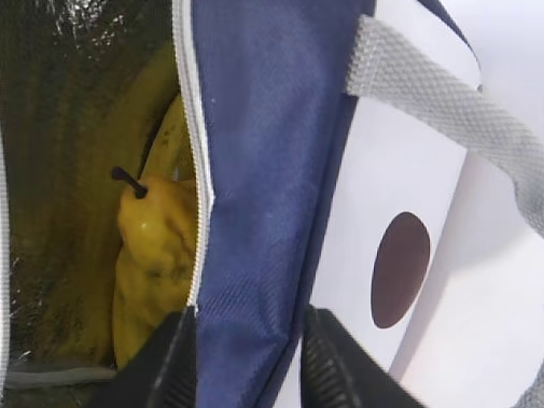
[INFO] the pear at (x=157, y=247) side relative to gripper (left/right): left
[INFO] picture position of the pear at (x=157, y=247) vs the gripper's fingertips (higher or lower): higher
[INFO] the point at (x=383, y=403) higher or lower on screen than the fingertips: lower
